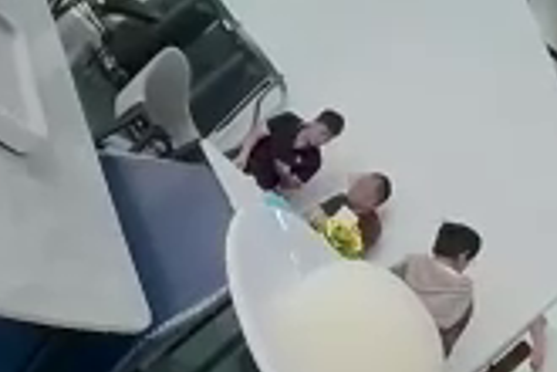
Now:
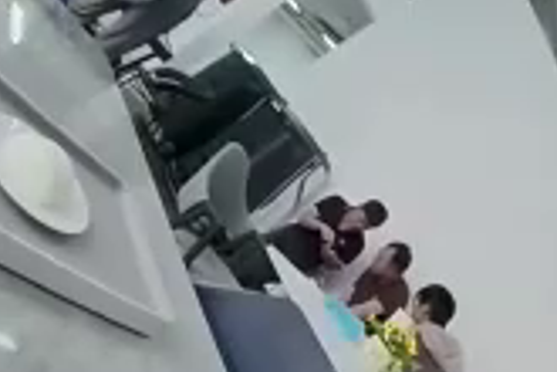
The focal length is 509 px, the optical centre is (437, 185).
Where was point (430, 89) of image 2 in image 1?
[387, 6]
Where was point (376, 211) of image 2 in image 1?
[331, 122]
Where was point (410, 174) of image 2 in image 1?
[368, 94]
